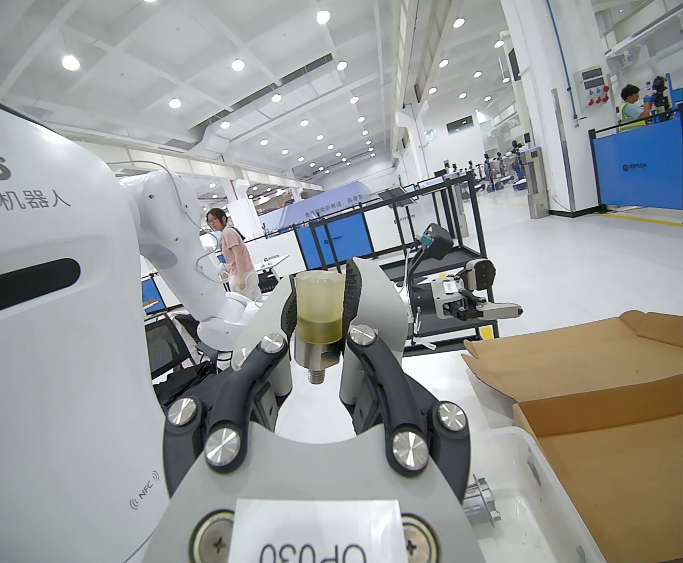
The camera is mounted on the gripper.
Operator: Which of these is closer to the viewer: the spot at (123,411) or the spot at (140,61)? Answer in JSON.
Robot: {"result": "spot at (123,411)"}
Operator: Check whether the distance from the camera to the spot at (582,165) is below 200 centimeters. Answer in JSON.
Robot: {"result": false}
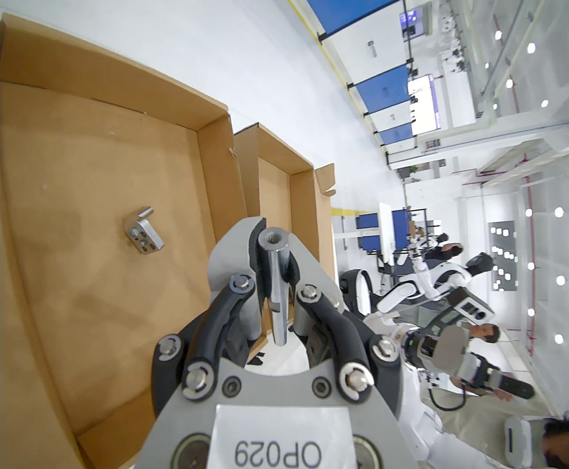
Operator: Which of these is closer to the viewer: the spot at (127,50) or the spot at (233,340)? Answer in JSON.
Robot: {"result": "spot at (233,340)"}
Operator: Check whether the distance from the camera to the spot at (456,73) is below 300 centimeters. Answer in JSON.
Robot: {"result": false}
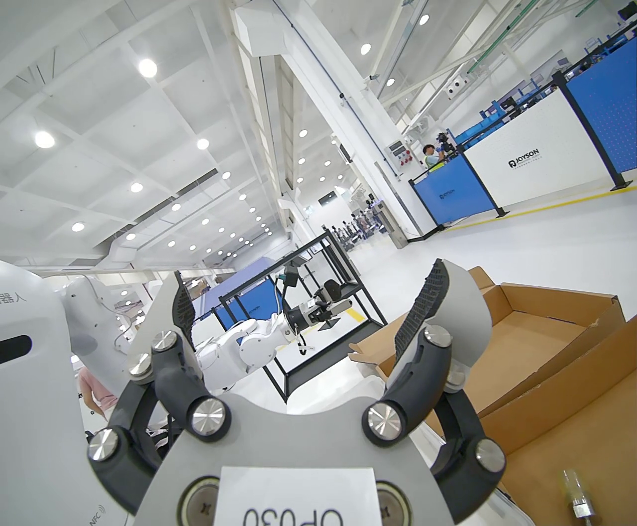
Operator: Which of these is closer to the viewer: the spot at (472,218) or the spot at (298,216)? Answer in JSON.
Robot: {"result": "spot at (472,218)"}
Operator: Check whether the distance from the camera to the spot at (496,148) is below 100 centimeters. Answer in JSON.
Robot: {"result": false}
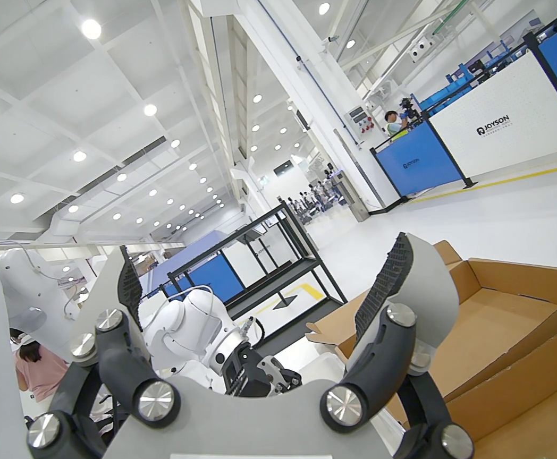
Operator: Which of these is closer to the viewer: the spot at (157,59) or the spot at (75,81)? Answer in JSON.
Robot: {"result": "spot at (75,81)"}
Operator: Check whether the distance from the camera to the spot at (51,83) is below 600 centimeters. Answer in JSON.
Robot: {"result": true}
